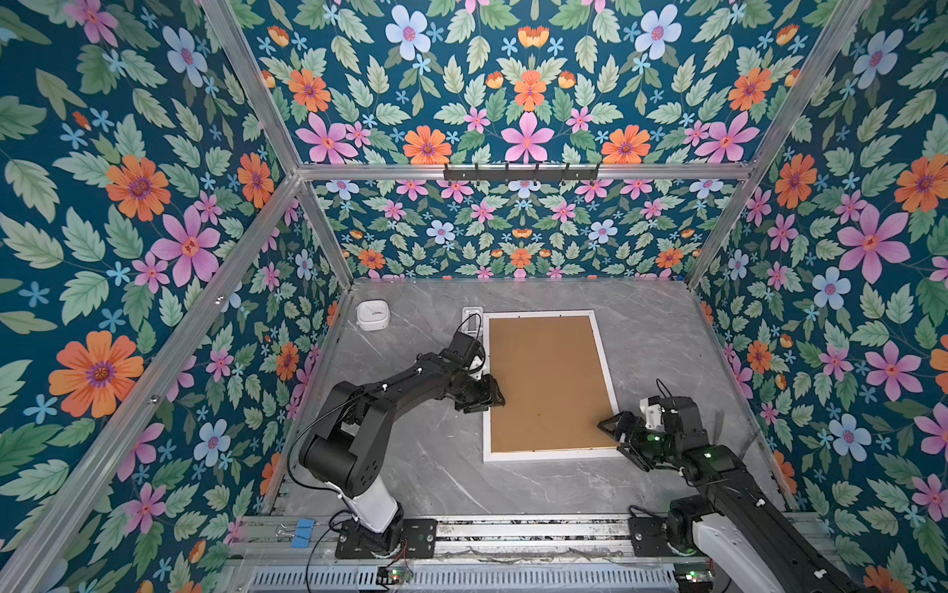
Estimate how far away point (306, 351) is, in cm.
103.8
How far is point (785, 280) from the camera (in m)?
0.869
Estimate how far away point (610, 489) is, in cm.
81.6
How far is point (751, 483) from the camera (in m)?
0.551
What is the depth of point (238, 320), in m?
0.776
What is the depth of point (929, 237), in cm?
57.7
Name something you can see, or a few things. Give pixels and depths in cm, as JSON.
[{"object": "black hook rail", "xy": [567, 175], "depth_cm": 93.5}, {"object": "blue binder clip", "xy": [300, 538], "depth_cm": 75.6}, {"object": "white cable duct", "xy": [473, 579], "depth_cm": 71.0}, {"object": "white round device", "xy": [371, 315], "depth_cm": 108.9}]
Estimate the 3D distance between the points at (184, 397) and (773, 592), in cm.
97.6
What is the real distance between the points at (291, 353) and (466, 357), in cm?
52.1
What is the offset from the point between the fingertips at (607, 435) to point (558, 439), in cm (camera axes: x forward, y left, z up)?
2.2, 10.8, -1.6
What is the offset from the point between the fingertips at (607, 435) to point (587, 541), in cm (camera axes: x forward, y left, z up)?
-7.8, 6.3, -19.5
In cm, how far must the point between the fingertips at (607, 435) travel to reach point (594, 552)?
23.4
